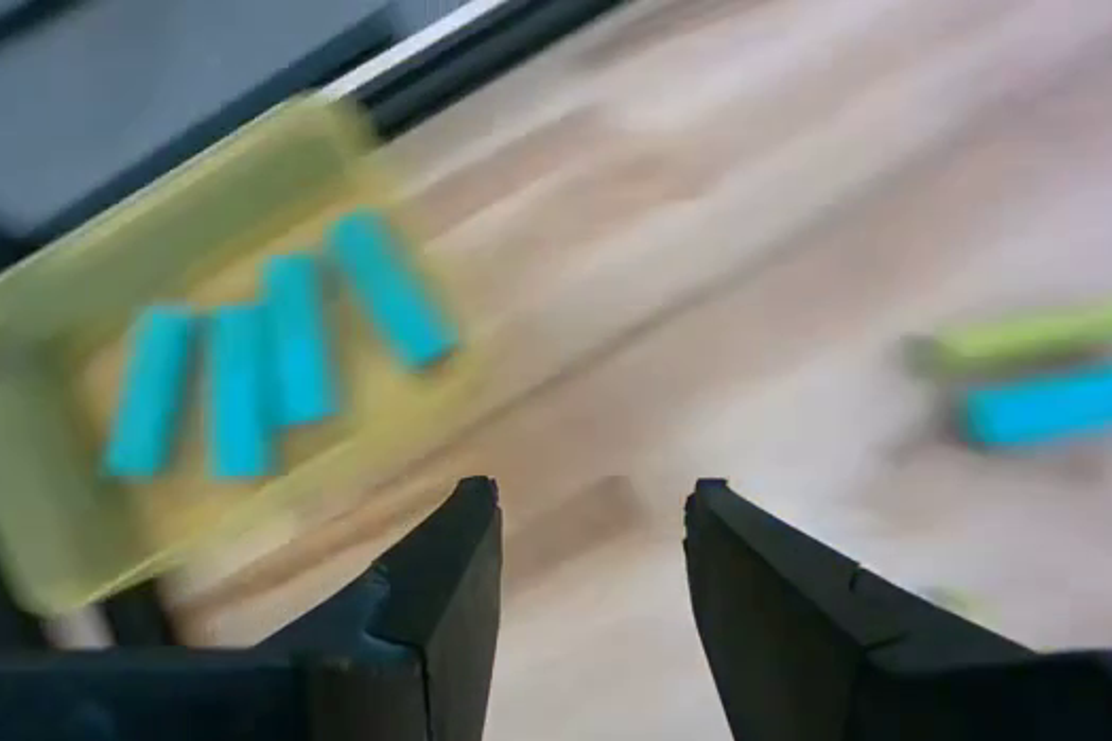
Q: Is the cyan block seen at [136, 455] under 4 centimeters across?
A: Yep.
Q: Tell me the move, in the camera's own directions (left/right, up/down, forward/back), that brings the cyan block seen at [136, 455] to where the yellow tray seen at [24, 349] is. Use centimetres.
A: 4.7 left / 4.6 up / 0.3 back
